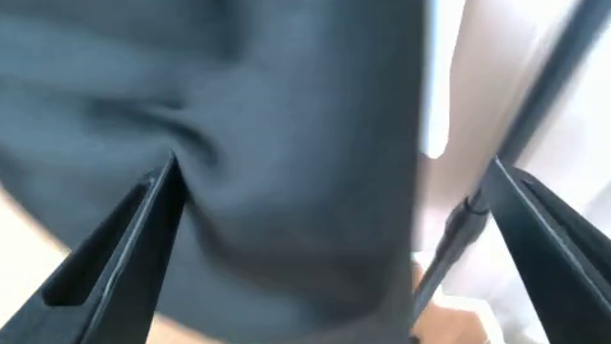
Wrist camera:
Which is nearer in depth, point (593, 83) or point (423, 339)? -> point (593, 83)
Which of point (453, 255) and point (484, 311) is at the greater distance from the camera? -> point (484, 311)
What's the range from the camera to point (455, 333)? (in m) Digits only. -> 1.125
Estimate how far from the lens point (455, 168) is. (in m) Digits only. -> 0.934
